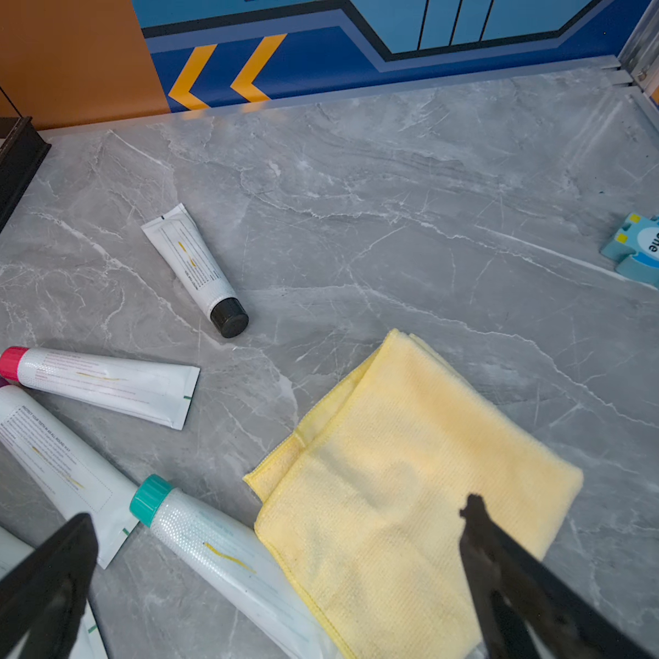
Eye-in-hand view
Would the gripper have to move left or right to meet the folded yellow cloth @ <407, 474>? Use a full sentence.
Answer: In the photo, the folded yellow cloth @ <407, 474> is found to the right of the gripper.
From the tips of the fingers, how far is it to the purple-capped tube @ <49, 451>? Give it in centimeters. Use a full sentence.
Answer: The purple-capped tube @ <49, 451> lies roughly 25.7 centimeters from the fingertips.
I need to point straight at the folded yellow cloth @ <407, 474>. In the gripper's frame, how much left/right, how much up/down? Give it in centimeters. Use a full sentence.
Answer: The alignment correction needed for the folded yellow cloth @ <407, 474> in the gripper's frame is 8.7 centimeters right and 11.3 centimeters down.
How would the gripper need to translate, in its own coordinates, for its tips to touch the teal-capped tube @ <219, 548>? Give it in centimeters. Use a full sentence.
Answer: The fingertips will meet the teal-capped tube @ <219, 548> after a gripper-frame move of 3.9 centimeters left, 13.8 centimeters down and 8.8 centimeters forward.
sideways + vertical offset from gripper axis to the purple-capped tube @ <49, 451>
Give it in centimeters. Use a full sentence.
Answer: The in-plane displacement from the gripper axis to the purple-capped tube @ <49, 451> amounts to 17.5 centimeters left and 11.9 centimeters down.
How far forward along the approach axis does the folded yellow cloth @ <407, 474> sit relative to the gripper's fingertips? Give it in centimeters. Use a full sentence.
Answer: Along the tool axis, the folded yellow cloth @ <407, 474> sits beyond the tool tip by 12.1 centimeters.
